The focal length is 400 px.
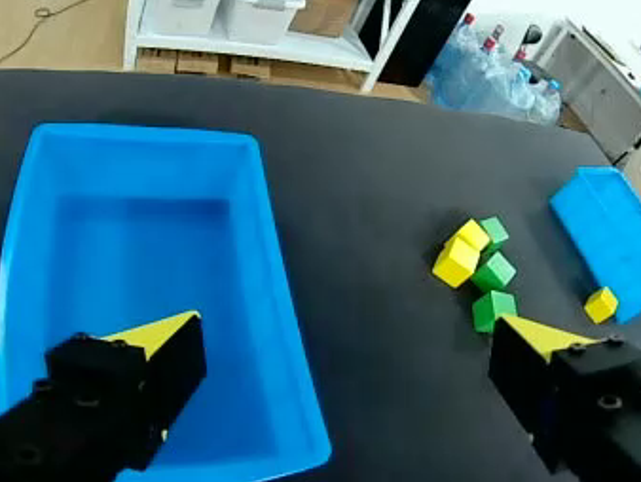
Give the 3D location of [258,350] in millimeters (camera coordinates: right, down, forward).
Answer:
(-41, 74, 260)

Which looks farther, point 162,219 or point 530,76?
point 530,76

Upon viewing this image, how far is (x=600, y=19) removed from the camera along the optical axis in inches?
82.77

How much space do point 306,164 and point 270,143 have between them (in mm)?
42

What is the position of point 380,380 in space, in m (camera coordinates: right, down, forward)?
(0.044, 0.109, 0.295)

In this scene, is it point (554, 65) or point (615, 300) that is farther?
point (554, 65)

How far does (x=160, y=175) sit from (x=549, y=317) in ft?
1.36

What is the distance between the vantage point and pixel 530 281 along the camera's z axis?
41.3cm

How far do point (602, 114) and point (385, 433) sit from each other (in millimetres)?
3118

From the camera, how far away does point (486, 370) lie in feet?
1.08

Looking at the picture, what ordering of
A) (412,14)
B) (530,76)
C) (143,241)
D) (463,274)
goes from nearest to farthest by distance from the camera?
(143,241)
(463,274)
(412,14)
(530,76)

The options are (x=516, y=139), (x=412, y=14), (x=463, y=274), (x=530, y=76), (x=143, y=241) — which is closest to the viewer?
(x=143, y=241)

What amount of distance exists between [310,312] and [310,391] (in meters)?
0.10

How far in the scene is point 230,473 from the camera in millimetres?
167

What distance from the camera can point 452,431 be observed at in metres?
0.29

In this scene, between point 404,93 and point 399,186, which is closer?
point 399,186

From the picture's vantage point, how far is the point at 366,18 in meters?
1.76

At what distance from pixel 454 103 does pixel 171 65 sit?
1374 mm

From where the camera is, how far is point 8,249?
17.8 centimetres

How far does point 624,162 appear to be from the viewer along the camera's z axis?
1.48 metres

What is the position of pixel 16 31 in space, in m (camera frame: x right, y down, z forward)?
(-1.383, -0.835, 1.201)

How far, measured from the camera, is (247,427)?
243 mm

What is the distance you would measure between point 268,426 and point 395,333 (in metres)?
0.13
